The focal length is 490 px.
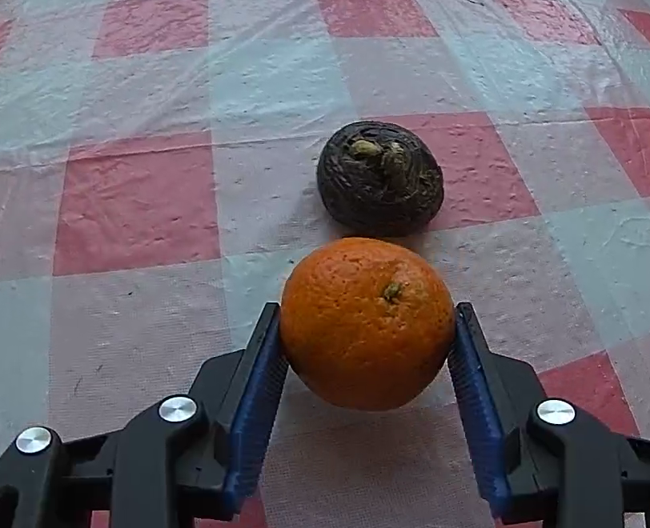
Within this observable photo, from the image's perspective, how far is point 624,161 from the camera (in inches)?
7.45

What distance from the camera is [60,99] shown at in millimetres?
180

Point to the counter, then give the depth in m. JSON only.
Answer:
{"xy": [128, 67], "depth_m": 0.193}

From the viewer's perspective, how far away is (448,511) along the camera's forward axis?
116 millimetres

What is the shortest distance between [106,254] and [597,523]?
0.478 ft

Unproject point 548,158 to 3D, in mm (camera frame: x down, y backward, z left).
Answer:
(-42, -185, -92)

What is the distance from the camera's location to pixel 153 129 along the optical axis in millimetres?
174

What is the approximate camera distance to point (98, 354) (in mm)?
130

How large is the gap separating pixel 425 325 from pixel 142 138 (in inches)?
5.05

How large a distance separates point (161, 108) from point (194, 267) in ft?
0.243

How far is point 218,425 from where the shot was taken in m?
0.078

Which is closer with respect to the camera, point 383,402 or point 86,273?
point 383,402

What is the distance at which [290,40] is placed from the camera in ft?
0.688

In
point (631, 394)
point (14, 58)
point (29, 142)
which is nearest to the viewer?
point (631, 394)

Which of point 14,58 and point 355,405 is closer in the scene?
point 355,405

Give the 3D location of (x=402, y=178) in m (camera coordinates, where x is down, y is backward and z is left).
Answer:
(-0.026, -0.147, -0.023)

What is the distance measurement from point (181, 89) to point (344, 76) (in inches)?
2.73

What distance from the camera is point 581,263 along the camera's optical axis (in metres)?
0.159
